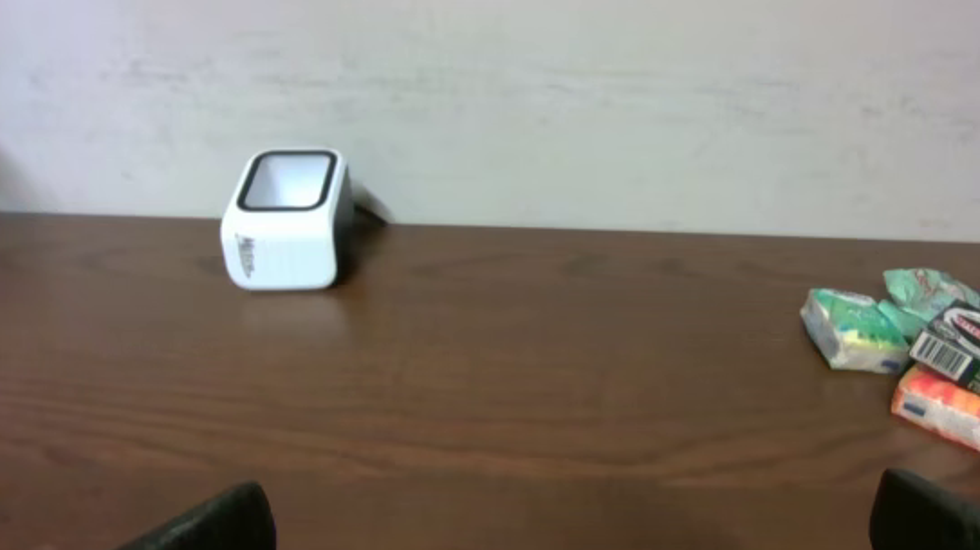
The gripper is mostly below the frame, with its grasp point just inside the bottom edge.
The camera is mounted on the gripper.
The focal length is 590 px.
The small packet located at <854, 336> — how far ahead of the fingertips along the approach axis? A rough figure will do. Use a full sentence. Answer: The approach-axis offset between the TCP and the small packet located at <854, 336> is 29cm.
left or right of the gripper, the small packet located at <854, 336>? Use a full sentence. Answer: In the photo, the small packet located at <854, 336> is found to the right of the gripper.
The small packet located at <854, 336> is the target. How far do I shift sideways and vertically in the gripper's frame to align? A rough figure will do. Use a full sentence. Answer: The sideways and vertical offset from the gripper's axis to the small packet located at <854, 336> is 20cm to the right and 11cm down.
